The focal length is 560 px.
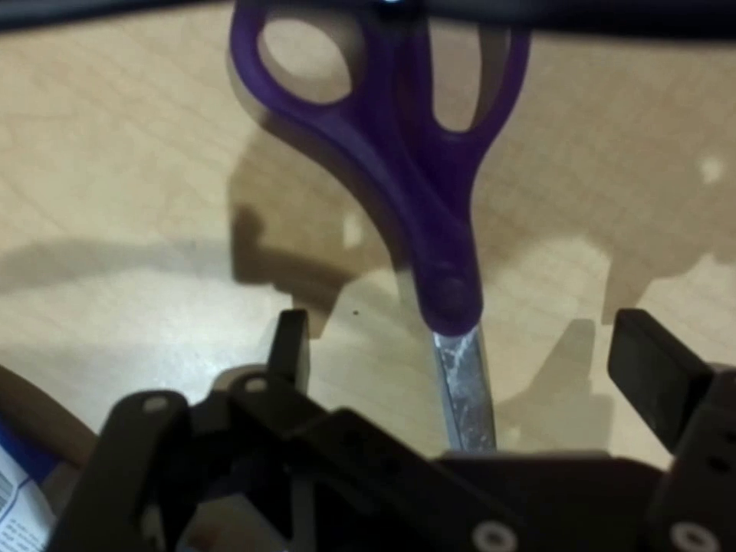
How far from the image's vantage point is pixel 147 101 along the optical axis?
15.0cm

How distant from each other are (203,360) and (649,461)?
156 mm

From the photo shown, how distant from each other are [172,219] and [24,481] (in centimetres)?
8.5

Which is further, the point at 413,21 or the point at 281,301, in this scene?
the point at 281,301

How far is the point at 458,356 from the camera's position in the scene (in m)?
0.171

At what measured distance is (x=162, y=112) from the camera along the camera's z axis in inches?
5.97

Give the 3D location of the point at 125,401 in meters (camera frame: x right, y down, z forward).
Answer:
(-0.046, 0.024, 0.106)

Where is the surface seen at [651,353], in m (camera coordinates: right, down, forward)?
(0.071, 0.019, 0.142)

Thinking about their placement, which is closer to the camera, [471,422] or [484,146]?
[484,146]

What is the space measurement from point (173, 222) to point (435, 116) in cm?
8.0

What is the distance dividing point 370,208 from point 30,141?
3.73 inches

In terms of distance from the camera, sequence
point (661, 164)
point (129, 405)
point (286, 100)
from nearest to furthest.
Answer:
point (129, 405) → point (286, 100) → point (661, 164)

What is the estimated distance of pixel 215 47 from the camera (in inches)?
5.82

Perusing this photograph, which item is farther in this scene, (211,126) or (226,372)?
(226,372)

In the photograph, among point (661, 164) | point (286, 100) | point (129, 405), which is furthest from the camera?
point (661, 164)

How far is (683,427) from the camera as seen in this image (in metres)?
0.130

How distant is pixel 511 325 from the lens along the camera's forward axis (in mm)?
178

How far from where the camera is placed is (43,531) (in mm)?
156

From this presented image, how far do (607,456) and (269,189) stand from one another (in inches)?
4.27

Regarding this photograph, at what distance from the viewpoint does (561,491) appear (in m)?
0.089

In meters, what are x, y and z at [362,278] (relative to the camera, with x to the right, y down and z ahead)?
(-0.002, 0.001, 0.170)

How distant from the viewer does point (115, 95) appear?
14.9 centimetres

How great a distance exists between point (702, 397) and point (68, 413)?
175 millimetres
